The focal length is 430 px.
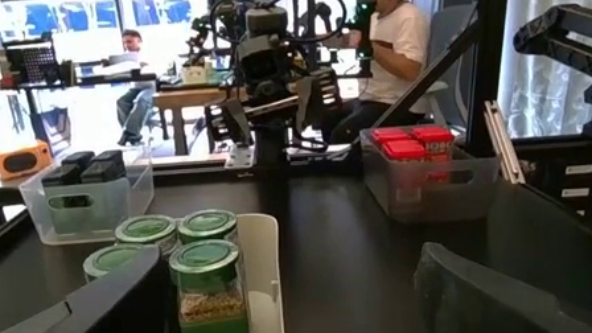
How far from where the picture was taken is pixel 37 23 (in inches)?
122.17

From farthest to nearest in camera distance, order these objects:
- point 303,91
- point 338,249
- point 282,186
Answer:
point 282,186 > point 303,91 > point 338,249

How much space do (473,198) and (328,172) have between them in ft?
0.726

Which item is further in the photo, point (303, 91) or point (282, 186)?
point (282, 186)

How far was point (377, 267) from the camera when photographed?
1.354 ft

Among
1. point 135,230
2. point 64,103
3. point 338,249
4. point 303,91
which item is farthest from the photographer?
point 64,103

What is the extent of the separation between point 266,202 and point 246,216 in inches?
7.50

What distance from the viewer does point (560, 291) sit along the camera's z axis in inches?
15.25

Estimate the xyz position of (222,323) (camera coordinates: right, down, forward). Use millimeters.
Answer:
(-45, 96, 254)

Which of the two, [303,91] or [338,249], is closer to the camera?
[338,249]

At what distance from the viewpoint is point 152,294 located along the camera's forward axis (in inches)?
3.35

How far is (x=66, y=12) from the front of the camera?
3.111 metres

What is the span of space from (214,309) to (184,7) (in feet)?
10.746

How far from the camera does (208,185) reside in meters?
0.647

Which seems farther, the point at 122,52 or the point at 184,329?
the point at 122,52

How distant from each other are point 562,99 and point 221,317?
2.895 meters

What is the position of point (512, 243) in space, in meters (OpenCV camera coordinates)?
(0.224, 0.082, 0.466)

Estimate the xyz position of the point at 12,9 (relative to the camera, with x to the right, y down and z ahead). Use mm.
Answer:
(-2123, -1176, 3059)

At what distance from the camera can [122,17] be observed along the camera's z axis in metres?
3.157

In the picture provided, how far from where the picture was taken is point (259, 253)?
0.390m

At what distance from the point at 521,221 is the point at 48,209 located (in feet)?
1.858

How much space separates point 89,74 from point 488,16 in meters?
2.716

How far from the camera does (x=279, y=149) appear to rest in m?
0.699
